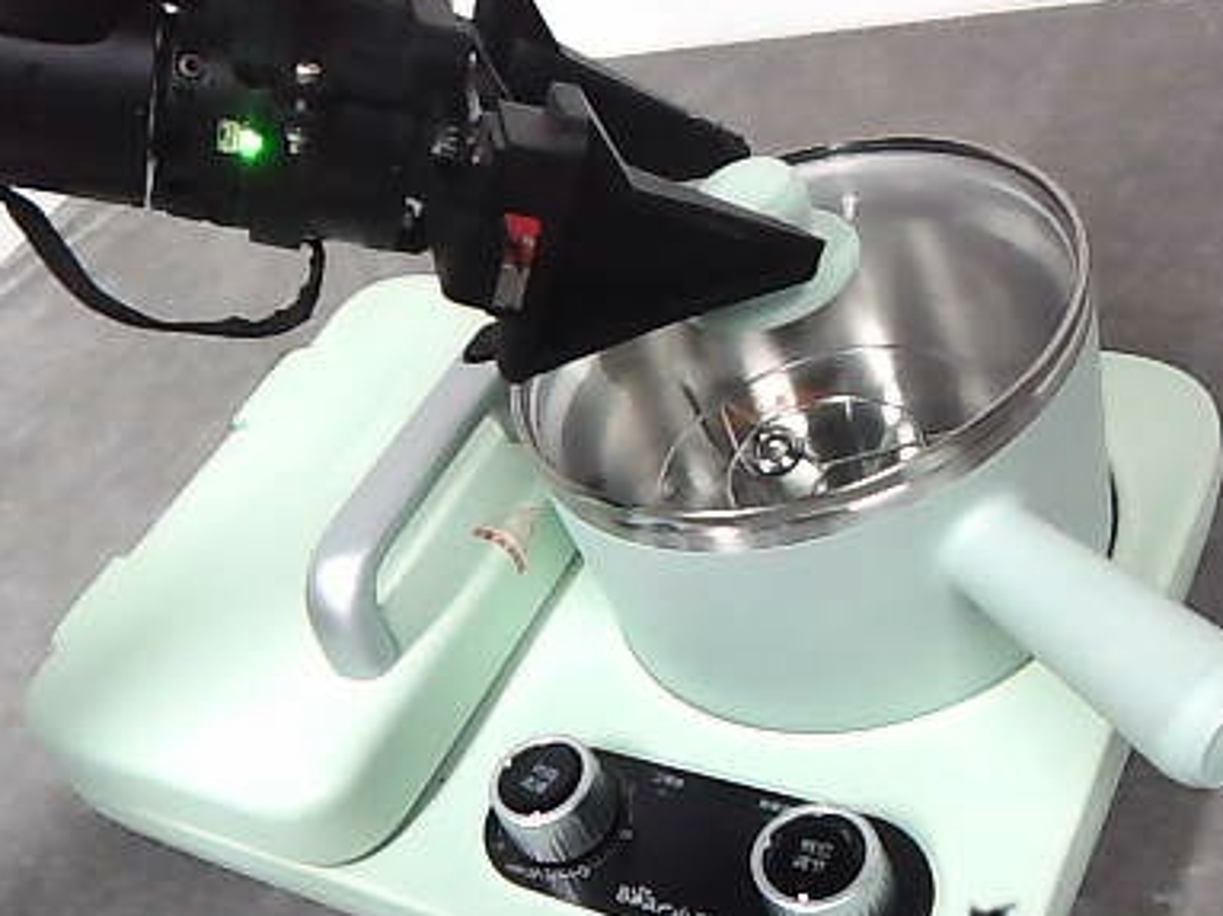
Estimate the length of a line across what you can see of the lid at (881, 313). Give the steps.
Physical size ≈ 14.7 cm
Edge pixels: (624, 531), (1043, 177)
Size in the image = √((1043 − 624)² + (531 − 177)²) = 549 px
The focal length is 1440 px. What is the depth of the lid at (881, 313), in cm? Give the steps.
Depth = focal length × physical size / size in the image = 1440 × 14.7 / 549 = 38.6 cm
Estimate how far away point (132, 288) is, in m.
0.911
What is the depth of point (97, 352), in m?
0.872
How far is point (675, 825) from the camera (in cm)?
40.6
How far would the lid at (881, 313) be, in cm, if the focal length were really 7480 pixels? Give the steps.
Depth = focal length × physical size / size in the image = 7480 × 14.7 / 549 = 200.3 cm
